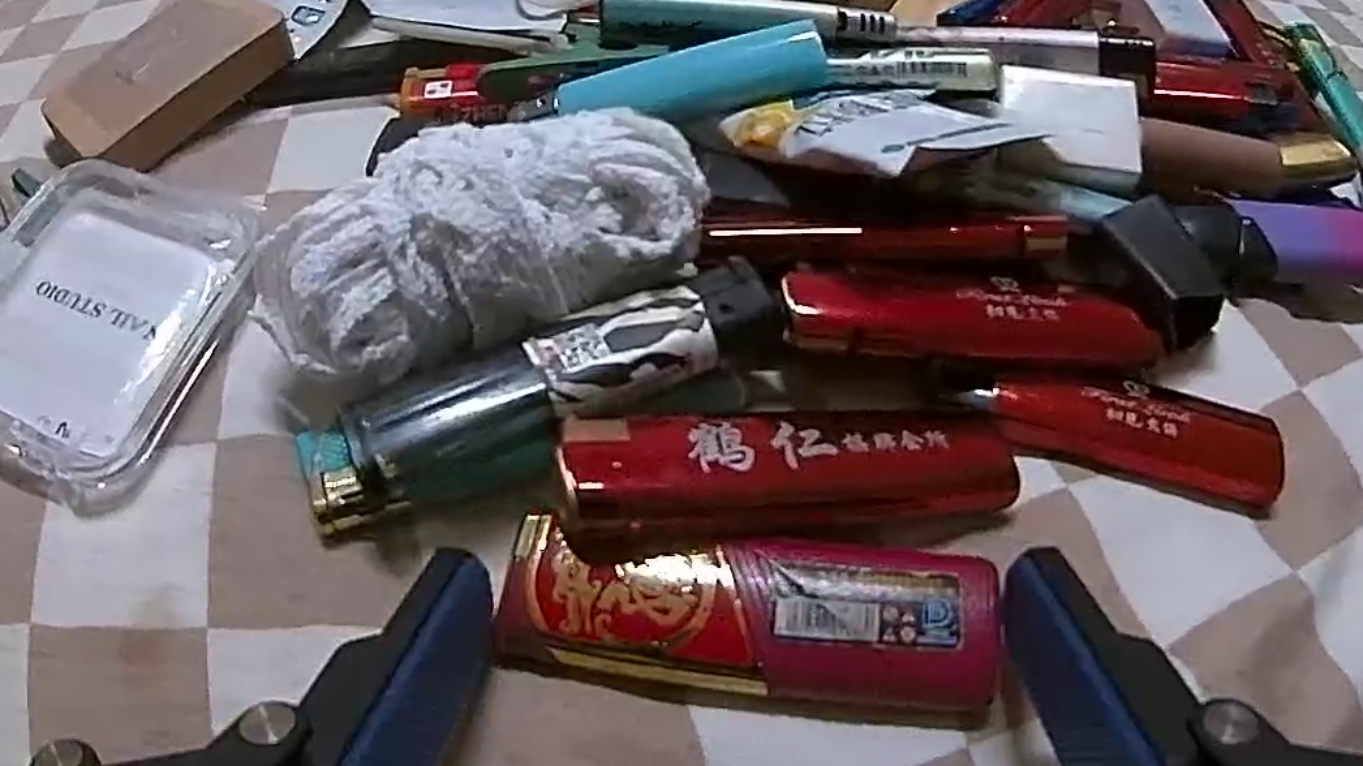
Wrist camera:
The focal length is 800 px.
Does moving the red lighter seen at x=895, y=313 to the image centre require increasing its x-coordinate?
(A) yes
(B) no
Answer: B
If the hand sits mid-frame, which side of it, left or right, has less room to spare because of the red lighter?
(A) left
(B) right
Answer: B
